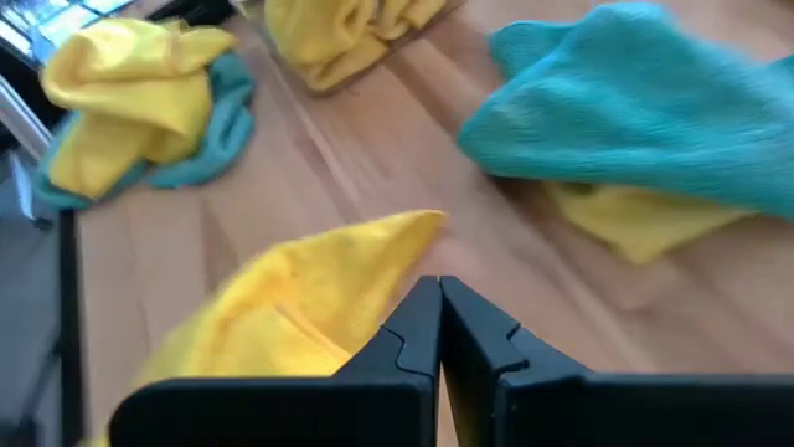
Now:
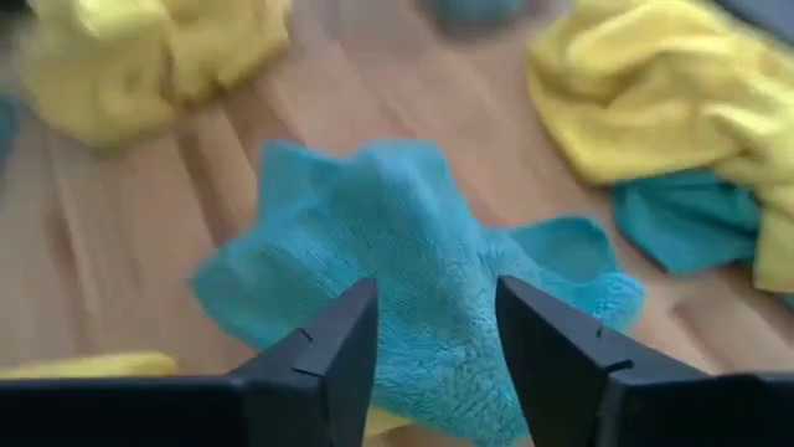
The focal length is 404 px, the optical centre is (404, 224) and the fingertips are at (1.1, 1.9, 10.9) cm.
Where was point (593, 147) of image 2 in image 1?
out of view
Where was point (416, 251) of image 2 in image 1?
[683, 62]
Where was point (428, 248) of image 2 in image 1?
[696, 58]
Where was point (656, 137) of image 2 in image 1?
out of view
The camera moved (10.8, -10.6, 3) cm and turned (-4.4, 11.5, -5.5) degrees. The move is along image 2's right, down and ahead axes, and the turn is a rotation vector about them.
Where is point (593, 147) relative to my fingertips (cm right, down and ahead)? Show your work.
Same point in image 1: out of view, so can't triangulate
Estimated depth: about 26.4 cm
Right of the camera: about 12.5 cm
Down from the camera: about -5.1 cm
Offset = (right, down, depth) - fingertips = (12.5, -5.1, 26.4) - (1.1, 1.9, 10.9) = (11.4, -7.0, 15.5) cm
If I closed now, would that point be between the fingertips? no
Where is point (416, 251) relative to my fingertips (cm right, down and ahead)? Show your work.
Same point in image 1: (683, 62)
Lens distortion: small
Corrected for the turn = (683, 62) rotated by (4.4, -11.5, 5.5) degrees = (597, 67)
Disparity in y = 67 - 251 = -184 px
Pixels from centre = 67 - 224 = -157 px
Depth = (focal length * move down - pixels from centre * move ahead) / disparity = (404 * (-10.6) - (-157) * 3) / (-184) = (-4282.4 - (-471)) / (-184) = -3811.4 / (-184) = 20.7 cm
Right of the camera = (x - centre x) * depth / focal length = (416 - 404) * 20.7 / 404 = 0.6 cm
Down from the camera = (y - centre y) * depth / focal length = (251 - 224) * 20.7 / 404 = 1.4 cm
Offset = (right, down, depth) - fingertips = (0.6, 1.4, 20.7) - (1.1, 1.9, 10.9) = (-0.5, -0.5, 9.8) cm
If I closed now, would that point be between the fingertips? no
